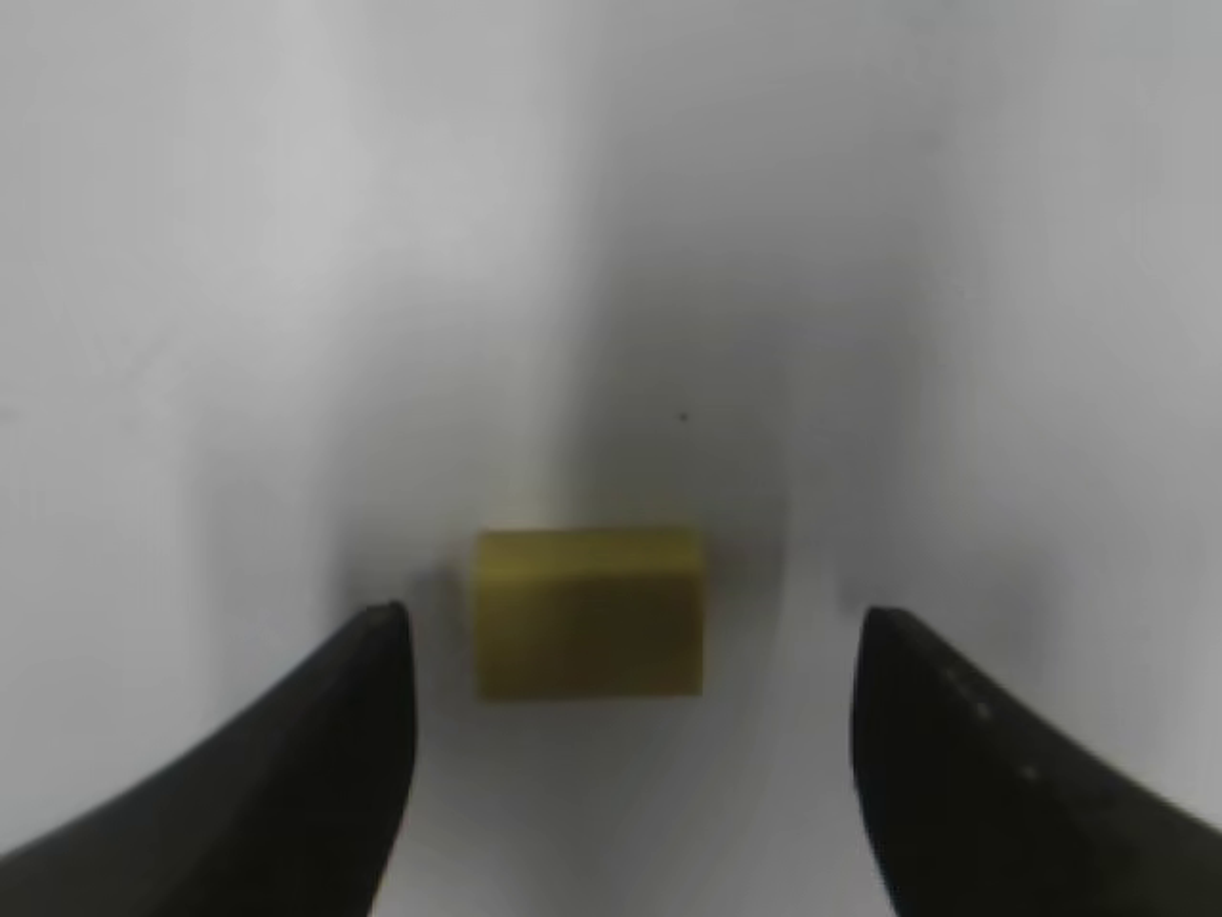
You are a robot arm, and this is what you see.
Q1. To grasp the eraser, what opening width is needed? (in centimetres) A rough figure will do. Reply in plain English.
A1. From the image, the width of the eraser is estimated at 3 cm.

